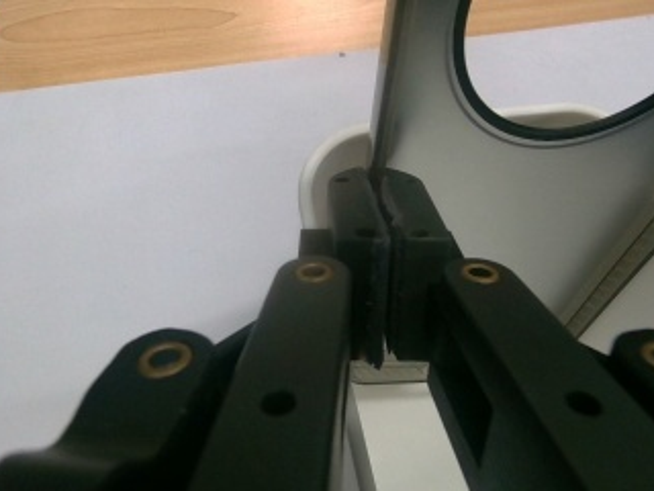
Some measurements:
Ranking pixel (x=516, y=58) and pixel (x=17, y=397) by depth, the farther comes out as pixel (x=516, y=58).
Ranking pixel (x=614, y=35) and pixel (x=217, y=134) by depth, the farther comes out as pixel (x=614, y=35).
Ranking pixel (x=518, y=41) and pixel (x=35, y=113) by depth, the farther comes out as pixel (x=518, y=41).
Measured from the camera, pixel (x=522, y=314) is 6.6 cm away.
